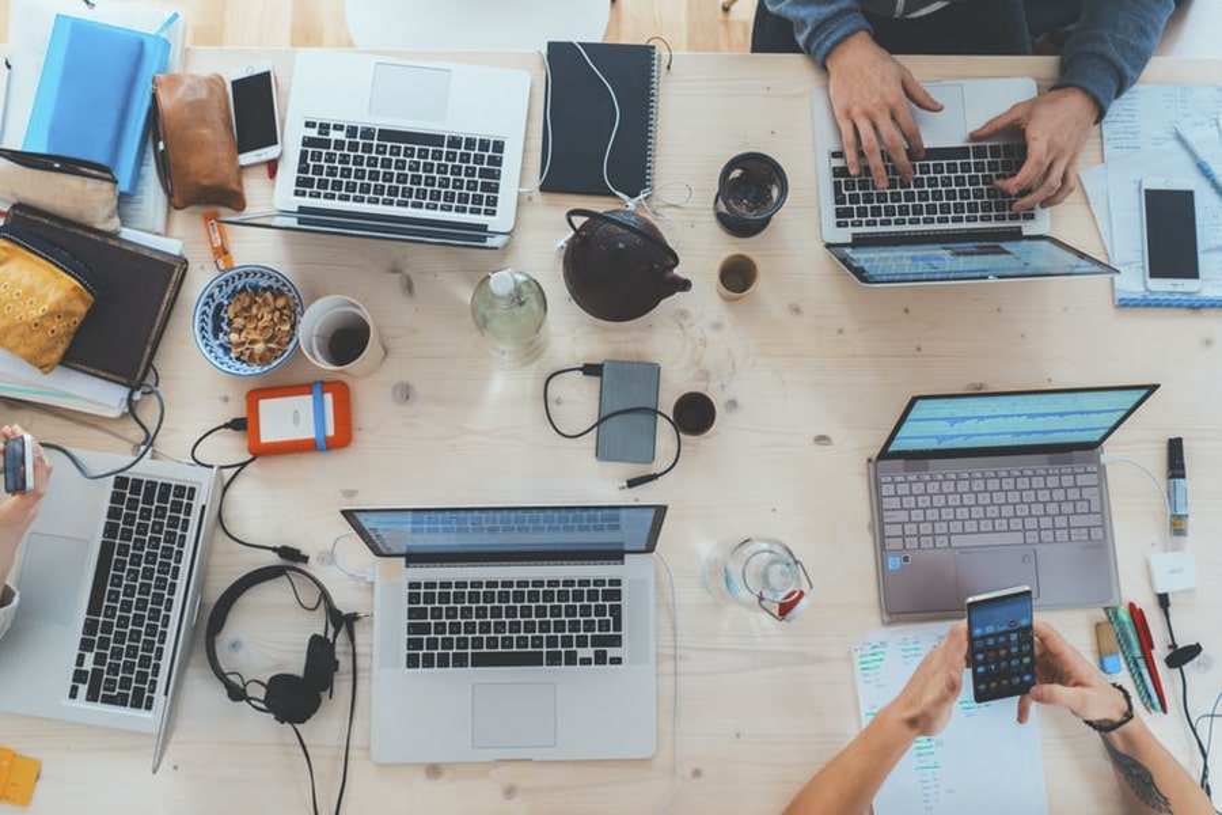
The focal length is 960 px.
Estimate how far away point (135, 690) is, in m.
1.15
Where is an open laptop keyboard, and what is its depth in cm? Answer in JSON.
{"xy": [133, 592], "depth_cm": 117.1}
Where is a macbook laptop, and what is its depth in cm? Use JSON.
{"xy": [513, 632], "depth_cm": 119.7}
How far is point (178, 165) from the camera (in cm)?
124.2
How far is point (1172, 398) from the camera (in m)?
1.28
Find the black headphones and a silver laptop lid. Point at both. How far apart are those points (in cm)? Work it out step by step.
Black headphones: at (281, 686), depth ≈ 114.1 cm
Silver laptop lid: at (507, 531), depth ≈ 113.9 cm
Offset in the image plane ≈ 32.6 cm
Depth offset = 114.1 − 113.9 = 0.2 cm
Distance = √(offset in the image plane² + depth offset²) = √(32.6² + 0.2²) = 32.6 cm
